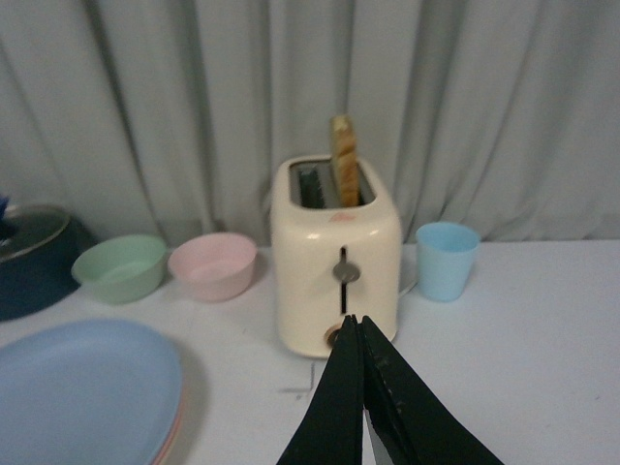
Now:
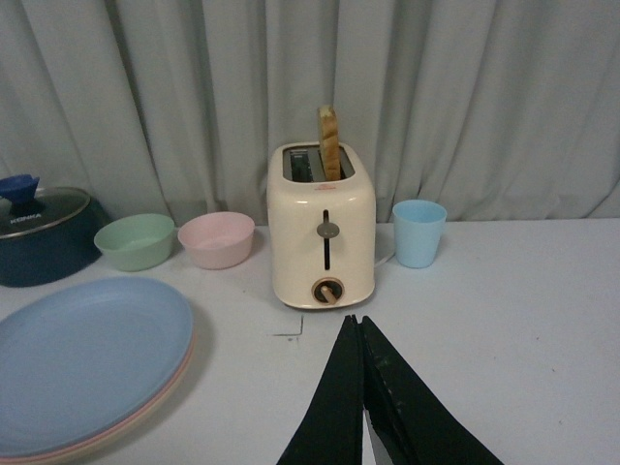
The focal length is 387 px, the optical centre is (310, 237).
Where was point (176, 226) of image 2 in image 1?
[168, 247]
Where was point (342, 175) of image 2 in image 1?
[360, 200]
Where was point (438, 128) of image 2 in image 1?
[468, 139]
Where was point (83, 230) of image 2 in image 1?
[61, 255]
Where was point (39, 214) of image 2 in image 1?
[8, 239]
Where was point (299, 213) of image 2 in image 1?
[311, 250]
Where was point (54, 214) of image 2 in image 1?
[27, 239]
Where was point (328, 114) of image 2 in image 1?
[344, 127]
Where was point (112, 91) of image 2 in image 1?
[91, 97]
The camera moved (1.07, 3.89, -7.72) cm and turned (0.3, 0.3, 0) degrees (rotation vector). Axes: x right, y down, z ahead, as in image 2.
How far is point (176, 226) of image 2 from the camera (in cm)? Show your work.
Match in image 1: (168, 247)
Lens distortion: small
Without the rotation = (168, 247) rotated by (-0.3, -0.3, 0) degrees = (166, 249)
Disparity in y = 249 - 226 = 23 px
Pixels from centre = 249 - 237 = 12 px
Depth = (focal length · move down - pixels from centre · move ahead) / disparity = (387 · 3.89 - 12 · (-7.72)) / 23 = (1505.43 - (-92.64)) / 23 = 1598.07 / 23 = 69.5 cm
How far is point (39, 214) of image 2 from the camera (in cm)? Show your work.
Match in image 1: (8, 239)
Lens distortion: small
Without the rotation = (8, 239) rotated by (-0.3, -0.3, 0) degrees = (5, 241)
Disparity in x = 5 - 39 = -34 px
Pixels from centre = 5 - 310 = -305 px
Depth = (focal length · move right - pixels from centre · move ahead) / disparity = (387 · 1.07 - (-305) · (-7.72)) / (-34) = (414.09 - 2354.6) / (-34) = -1940.51 / (-34) = 57.1 cm
